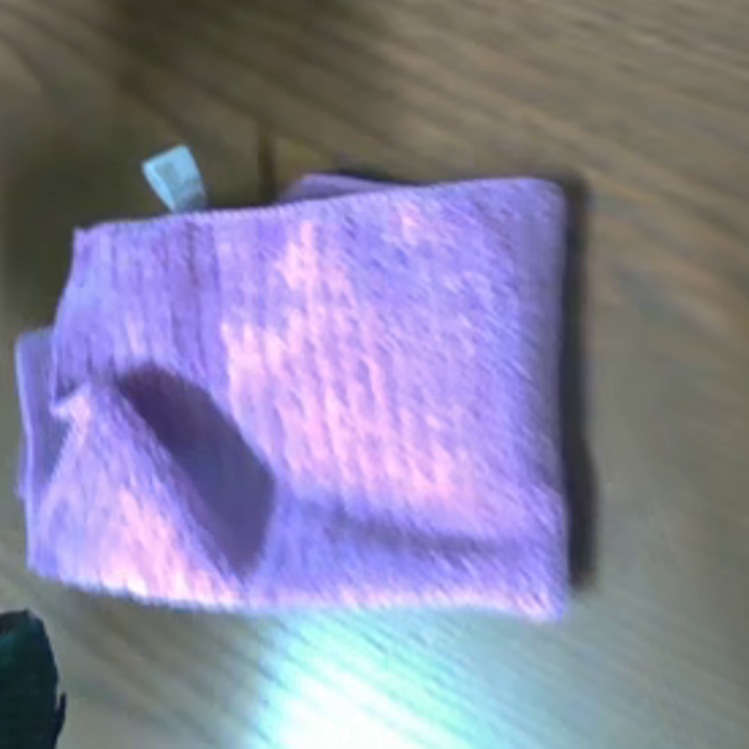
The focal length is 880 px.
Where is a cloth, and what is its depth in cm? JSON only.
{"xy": [291, 367], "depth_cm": 25.6}
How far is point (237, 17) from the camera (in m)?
0.333
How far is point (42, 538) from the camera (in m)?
0.251
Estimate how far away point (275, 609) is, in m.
0.283
